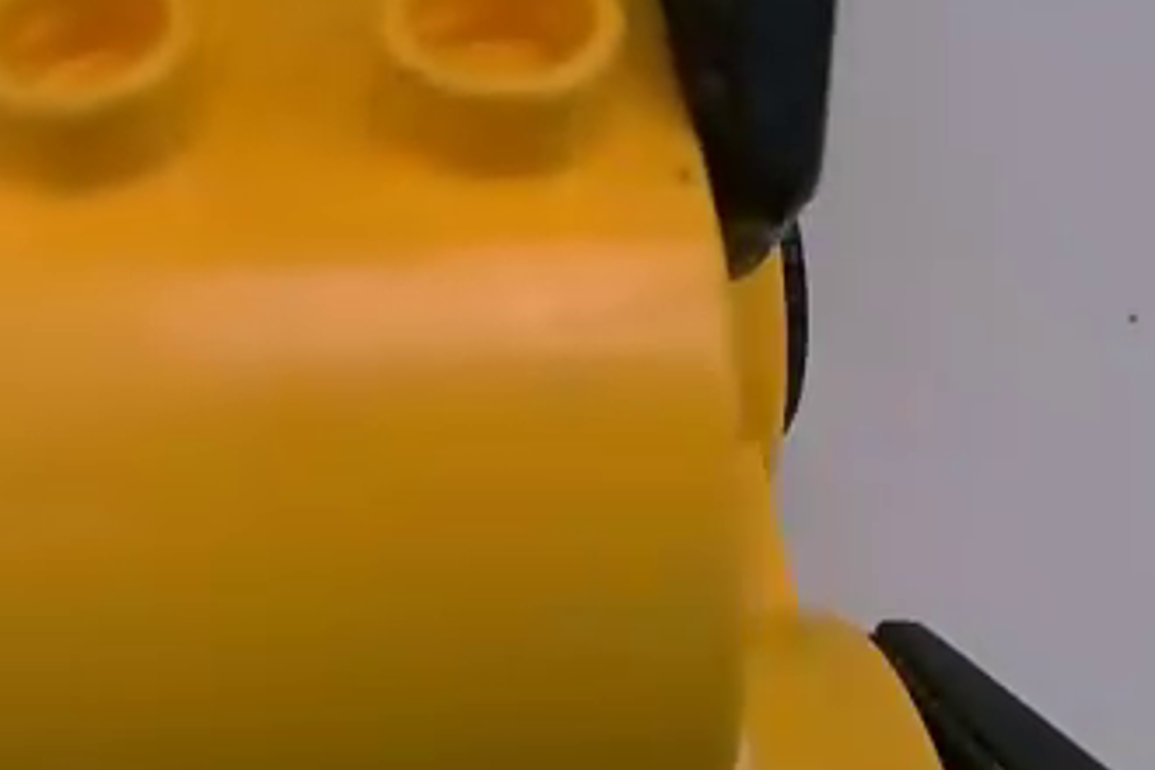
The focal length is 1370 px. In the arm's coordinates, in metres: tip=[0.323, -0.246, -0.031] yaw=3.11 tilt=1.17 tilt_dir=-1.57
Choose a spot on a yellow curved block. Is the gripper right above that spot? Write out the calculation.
Yellow curved block: at (292, 523)
Going straight down, the gripper lands at: (415, 712)
Gap right in the image ≈ -0.001 m
Gap up in the image ≈ -0.012 m (as if seen from straight overhead; perspective puts the point's pixel above the landing spot)
Image right, in the arm's axes = (cos(yaw), sin(yaw)) = (cos(3.11), sin(3.11)) = (-1.000, 0.032)
Image up, in the arm's axes = (-sin(yaw), cos(yaw)) = (-0.032, -1.000)
Move = gap right · image right + gap up · image up = -0.001 · (-1.000, 0.032) + (-0.012) · (-0.032, -1.000) = (0.001, 0.012) m
Target = tip + move = (0.323, -0.246) + (0.001, 0.012) = (0.324, -0.234) m
Length of the move = √(0.001² + 0.012²) = 0.012 m
Lined up (within 0.02 m)? 0.012 < 0.02, so yes
